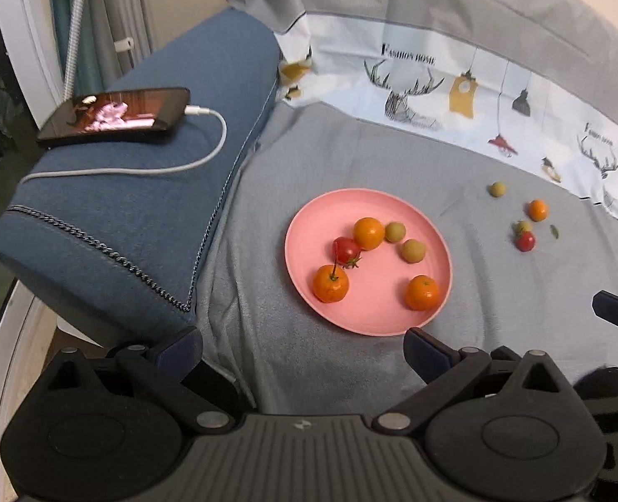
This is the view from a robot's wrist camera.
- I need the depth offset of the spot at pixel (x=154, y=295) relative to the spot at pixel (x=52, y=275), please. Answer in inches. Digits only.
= 2.4
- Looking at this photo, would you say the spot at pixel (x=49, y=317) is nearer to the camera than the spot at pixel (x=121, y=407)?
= no
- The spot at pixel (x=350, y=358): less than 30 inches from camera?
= yes
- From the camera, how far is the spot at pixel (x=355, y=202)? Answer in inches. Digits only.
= 15.8
